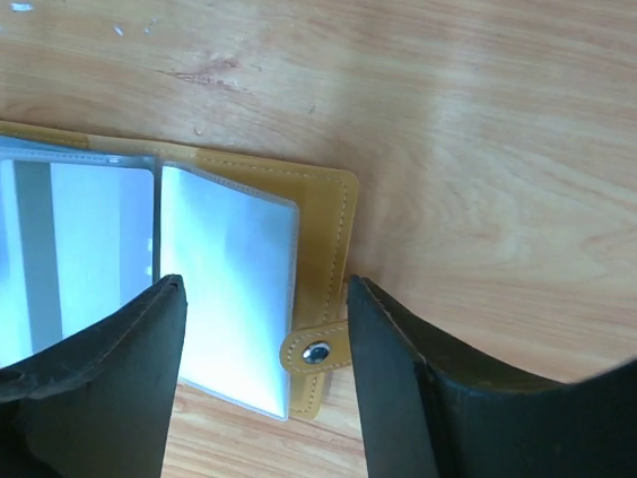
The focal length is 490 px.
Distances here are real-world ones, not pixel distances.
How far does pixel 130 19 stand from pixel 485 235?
144 mm

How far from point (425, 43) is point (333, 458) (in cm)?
17.2

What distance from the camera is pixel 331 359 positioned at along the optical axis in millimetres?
178

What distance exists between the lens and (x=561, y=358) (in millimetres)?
189

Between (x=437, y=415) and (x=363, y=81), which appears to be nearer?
(x=437, y=415)

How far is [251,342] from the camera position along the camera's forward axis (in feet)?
0.575

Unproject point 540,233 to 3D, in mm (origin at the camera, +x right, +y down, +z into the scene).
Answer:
(75, -2, 173)

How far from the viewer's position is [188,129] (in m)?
0.171

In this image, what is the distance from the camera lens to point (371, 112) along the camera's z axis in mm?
164

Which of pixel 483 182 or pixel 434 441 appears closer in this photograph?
pixel 434 441

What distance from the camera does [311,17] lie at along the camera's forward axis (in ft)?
0.509

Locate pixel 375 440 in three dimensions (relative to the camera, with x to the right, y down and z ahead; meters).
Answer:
(0.013, 0.045, 0.112)

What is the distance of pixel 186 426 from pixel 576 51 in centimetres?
21.0

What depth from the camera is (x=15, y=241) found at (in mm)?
171

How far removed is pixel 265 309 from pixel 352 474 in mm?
101

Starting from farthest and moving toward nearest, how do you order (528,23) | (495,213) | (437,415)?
(495,213) > (528,23) > (437,415)

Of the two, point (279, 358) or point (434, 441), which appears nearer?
point (434, 441)

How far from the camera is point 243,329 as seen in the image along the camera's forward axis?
17.5cm

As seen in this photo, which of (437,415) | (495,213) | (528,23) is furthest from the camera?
(495,213)

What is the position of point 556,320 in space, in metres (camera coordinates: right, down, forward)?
(0.084, 0.029, 0.184)

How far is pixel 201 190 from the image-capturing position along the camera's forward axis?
16.4 centimetres

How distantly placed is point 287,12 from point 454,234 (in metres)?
0.094
